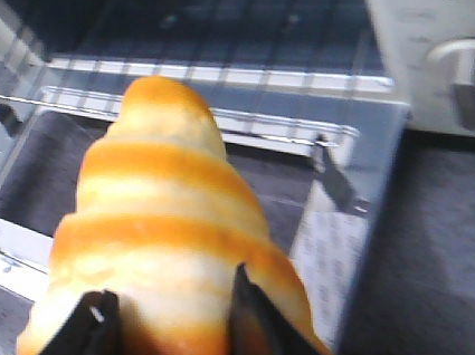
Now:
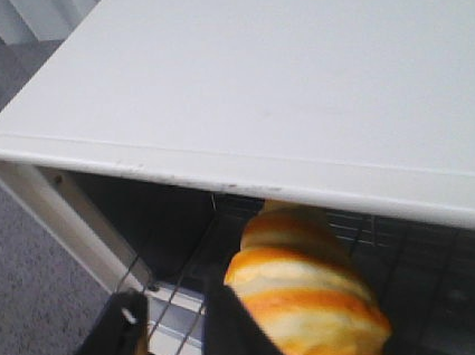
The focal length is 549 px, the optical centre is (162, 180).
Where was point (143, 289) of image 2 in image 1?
[38, 60]
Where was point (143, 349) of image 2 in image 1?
on the gripper
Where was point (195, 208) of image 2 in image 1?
out of view
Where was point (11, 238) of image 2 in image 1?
out of view
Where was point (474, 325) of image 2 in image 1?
[303, 35]
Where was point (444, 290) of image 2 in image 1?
[285, 16]
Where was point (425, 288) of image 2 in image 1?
[271, 18]
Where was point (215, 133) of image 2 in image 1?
out of view
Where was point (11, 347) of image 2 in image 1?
out of view
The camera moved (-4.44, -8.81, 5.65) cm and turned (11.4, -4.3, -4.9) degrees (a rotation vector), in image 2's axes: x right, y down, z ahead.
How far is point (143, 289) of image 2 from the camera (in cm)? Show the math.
Match in image 1: (38, 60)
Lens distortion: small
With the camera's turn undone = (38, 60) rotated by (-11.4, 4.3, 4.9) degrees = (89, 164)
Disparity in y = 164 - 289 = -125 px
Pixels from centre = 164 - 180 = -16 px
Depth = (focal length * move down - pixels from centre * move ahead) / disparity = (549 * (-8.81) - (-16) * 5.65) / (-125) = (-4836.69 - (-90.4)) / (-125) = -4746.29 / (-125) = 38.0 cm
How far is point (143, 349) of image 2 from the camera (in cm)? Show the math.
Match in image 1: it moves with the camera, so can't triangulate
Depth by eye ≈ 10.2 cm
